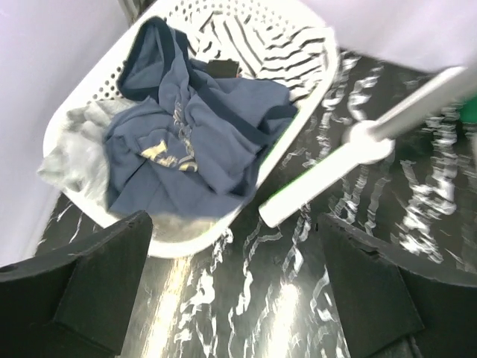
1. sideways offset the cloth at (186, 151) vs gripper
5.8 cm to the left
2. how far from the white basket at (287, 15) are the gripper tips right now
approximately 34.0 cm
3. How deep is the cloth at (186, 151) relative to the fingertips, in the gripper's pointing direction?
approximately 15.5 cm
